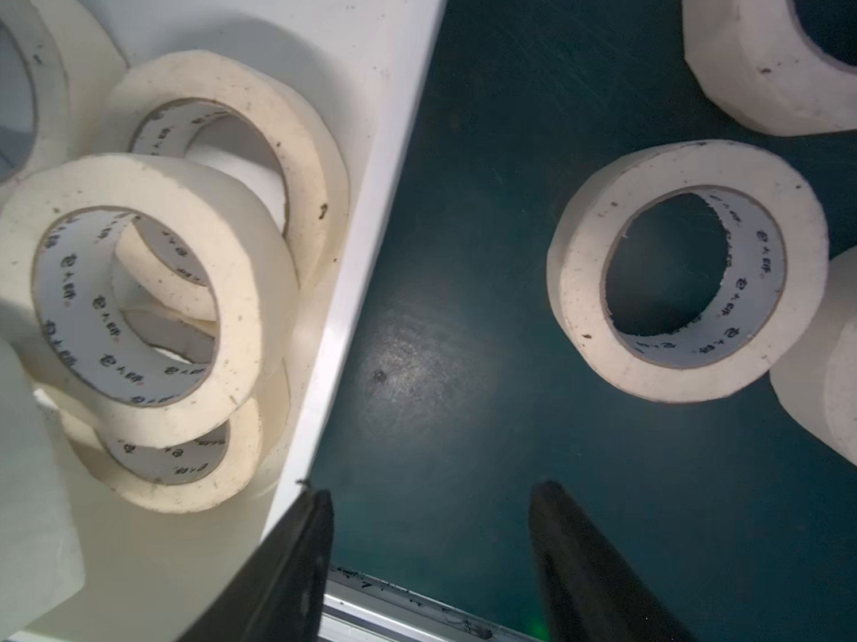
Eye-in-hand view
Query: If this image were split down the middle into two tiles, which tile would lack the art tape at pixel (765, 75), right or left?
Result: left
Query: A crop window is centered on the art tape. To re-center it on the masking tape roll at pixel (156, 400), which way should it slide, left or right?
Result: left
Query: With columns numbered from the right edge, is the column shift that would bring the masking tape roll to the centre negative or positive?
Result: negative
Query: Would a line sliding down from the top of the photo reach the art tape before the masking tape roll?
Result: yes
